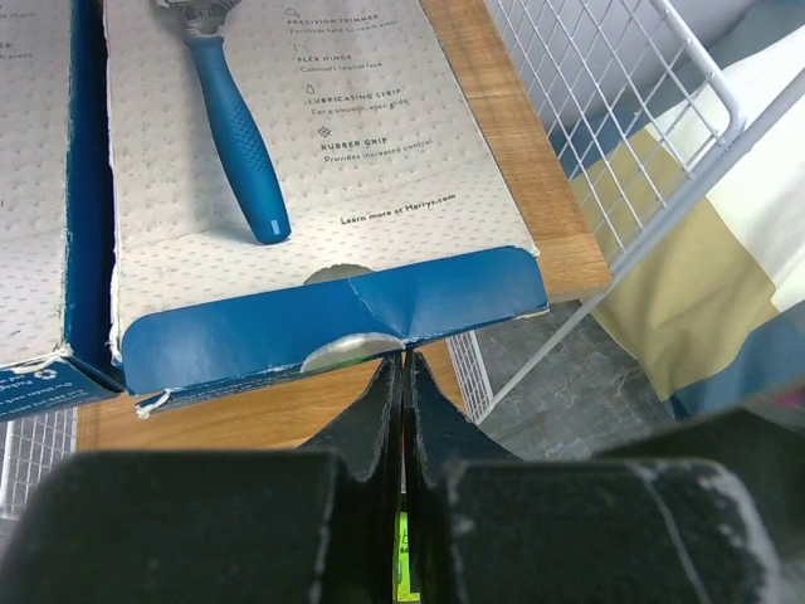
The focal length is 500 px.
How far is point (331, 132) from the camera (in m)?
0.156
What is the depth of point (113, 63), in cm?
15.9
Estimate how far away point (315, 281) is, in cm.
13.2
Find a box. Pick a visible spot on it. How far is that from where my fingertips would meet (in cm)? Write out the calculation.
Where the fingertips would meet: at (404, 365), depth ≈ 14.9 cm
Box: at (333, 97), depth ≈ 16.3 cm
Forward = object depth − fingertip depth = 16.3 − 14.9 = 1.4 cm
Right of the fingertips ≈ -2.4 cm
Down from the fingertips ≈ -8.7 cm
Distance = √(forward² + right² + down²) = √(1.4² + (-2.4)² + (-8.7)²) = 9.1 cm
